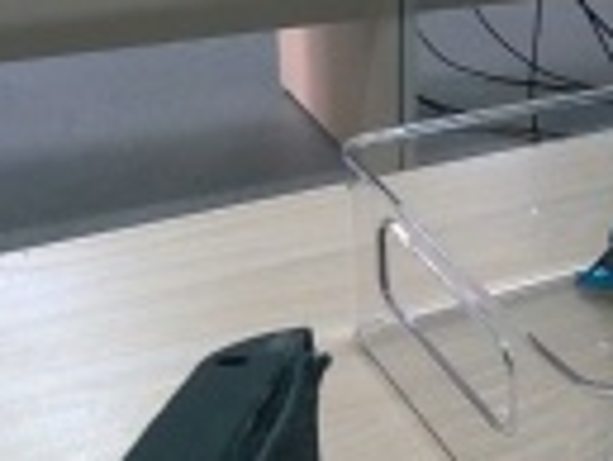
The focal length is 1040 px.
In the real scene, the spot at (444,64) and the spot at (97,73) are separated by 31 inches, point to point.
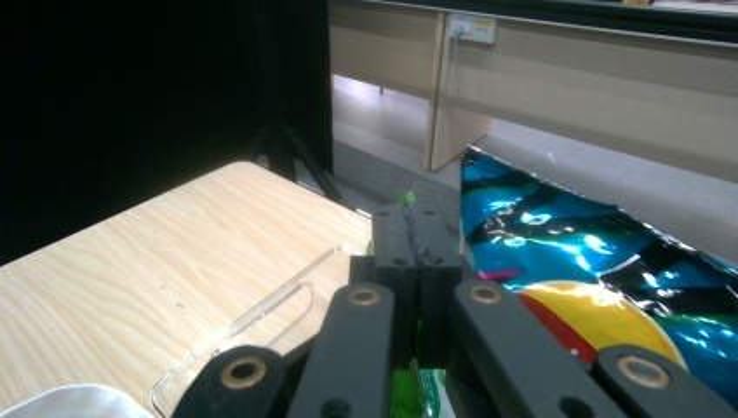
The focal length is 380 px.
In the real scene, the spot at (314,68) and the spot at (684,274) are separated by 51 inches, point to point.
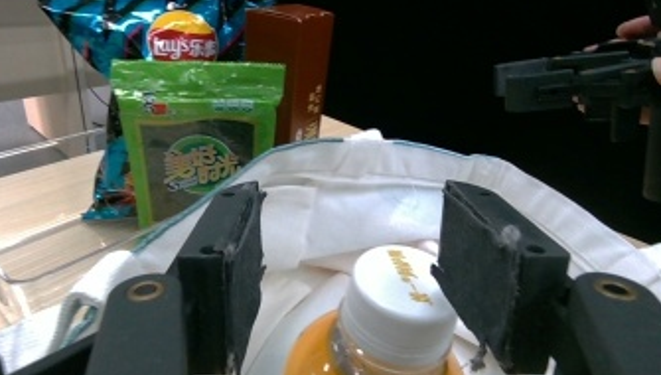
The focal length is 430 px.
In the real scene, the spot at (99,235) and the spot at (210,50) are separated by 7 inches, point to point.
